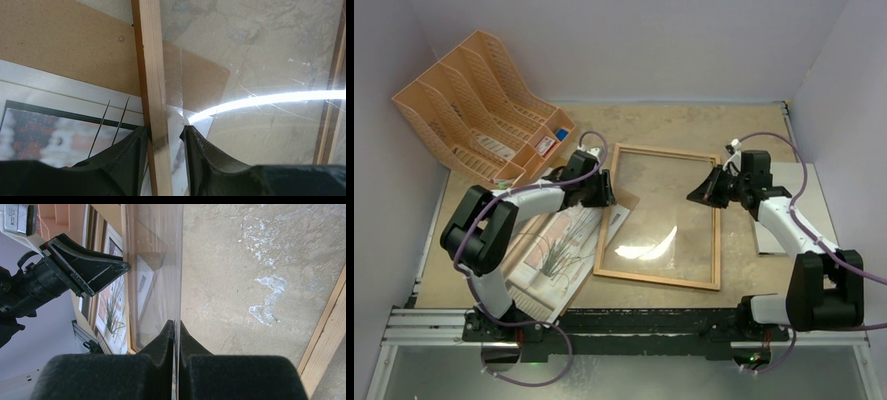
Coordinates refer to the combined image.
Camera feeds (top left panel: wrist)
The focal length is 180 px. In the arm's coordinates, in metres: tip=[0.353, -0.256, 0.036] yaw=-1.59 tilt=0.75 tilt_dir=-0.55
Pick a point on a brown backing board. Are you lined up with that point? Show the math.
Brown backing board: at (73, 49)
Spot straight below the gripper: (166, 129)
Error right in the image ≈ -0.064 m
Error up in the image ≈ 0.064 m
Image right, in the arm's axes = (cos(yaw), sin(yaw)) = (cos(-1.59), sin(-1.59)) = (-0.019, -1.000)
Image up, in the arm's axes = (-sin(yaw), cos(yaw)) = (1.000, -0.019)
Move = error right * image right + error up * image up = -0.064 * (-0.019, -1.000) + 0.064 * (1.000, -0.019) = (0.065, 0.063) m
Target = tip + move = (0.353, -0.256) + (0.065, 0.063) = (0.418, -0.193) m
Length of the move = sqrt(0.065^2 + 0.063^2) = 0.091 m
Lined up (within 0.02 m)? 0.091 >= 0.02, so no
